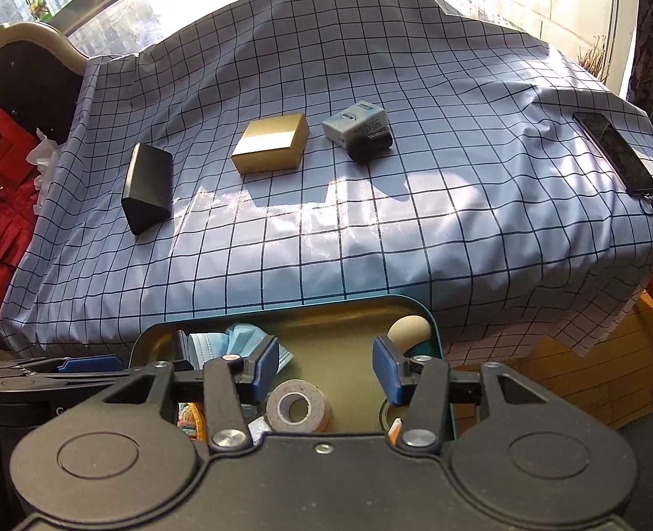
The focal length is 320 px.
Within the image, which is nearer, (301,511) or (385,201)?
(301,511)

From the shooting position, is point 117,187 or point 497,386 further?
point 117,187

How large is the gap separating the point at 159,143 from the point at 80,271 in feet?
0.957

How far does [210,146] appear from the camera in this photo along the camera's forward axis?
48.1 centimetres

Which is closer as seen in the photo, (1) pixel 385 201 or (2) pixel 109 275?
(1) pixel 385 201

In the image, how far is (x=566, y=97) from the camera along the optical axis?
13.23 inches

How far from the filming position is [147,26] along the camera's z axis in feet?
2.191

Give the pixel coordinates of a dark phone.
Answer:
[614,151]

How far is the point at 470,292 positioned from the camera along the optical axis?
280 mm

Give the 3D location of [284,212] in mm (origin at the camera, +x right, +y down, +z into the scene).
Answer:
(-47, -59, 354)

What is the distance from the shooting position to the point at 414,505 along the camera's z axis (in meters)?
0.039

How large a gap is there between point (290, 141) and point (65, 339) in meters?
0.429

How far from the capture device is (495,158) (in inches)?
13.08

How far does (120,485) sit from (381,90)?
554mm

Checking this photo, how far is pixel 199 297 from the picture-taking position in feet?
1.056

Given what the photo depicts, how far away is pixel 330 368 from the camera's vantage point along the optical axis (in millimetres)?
269

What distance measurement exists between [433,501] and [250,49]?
0.635 m

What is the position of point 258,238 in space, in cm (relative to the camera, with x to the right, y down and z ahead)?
(-7.3, -2.9, 34.1)
